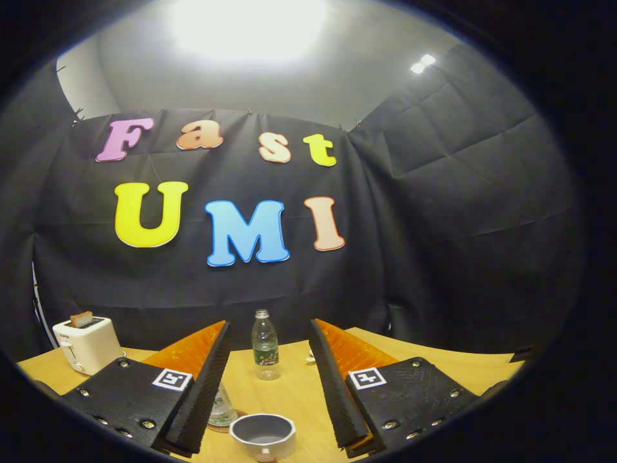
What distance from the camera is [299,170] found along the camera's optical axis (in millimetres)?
1019

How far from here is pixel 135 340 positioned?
44.4 centimetres

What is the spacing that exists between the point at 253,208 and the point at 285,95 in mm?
881

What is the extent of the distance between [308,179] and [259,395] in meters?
1.005

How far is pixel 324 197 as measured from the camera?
40.54 inches

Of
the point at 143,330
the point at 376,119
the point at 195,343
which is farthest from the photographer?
the point at 376,119

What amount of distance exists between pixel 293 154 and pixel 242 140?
0.900 feet

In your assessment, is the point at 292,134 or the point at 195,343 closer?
the point at 195,343

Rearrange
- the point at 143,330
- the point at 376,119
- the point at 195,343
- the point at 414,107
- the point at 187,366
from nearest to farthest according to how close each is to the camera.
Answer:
the point at 187,366 < the point at 195,343 < the point at 143,330 < the point at 414,107 < the point at 376,119

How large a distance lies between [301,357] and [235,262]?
0.459 meters

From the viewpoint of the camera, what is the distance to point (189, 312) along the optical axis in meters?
0.590

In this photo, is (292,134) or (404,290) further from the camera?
(292,134)

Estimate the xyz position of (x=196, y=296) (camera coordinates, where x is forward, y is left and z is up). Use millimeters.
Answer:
(626, 381, -262)

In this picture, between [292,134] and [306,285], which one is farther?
[292,134]

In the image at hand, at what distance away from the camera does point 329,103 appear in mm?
1145

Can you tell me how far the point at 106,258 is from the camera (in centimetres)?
49.2

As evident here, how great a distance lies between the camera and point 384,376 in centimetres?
6.2

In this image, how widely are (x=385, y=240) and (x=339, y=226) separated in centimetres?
26.1

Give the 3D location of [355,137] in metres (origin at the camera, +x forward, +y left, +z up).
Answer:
(1.178, -0.311, 0.663)

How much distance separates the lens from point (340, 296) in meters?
0.914

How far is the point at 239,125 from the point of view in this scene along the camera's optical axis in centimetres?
95.6

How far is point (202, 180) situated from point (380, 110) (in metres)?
1.075

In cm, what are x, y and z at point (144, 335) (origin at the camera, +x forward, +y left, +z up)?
(47.0, 54.5, -41.2)
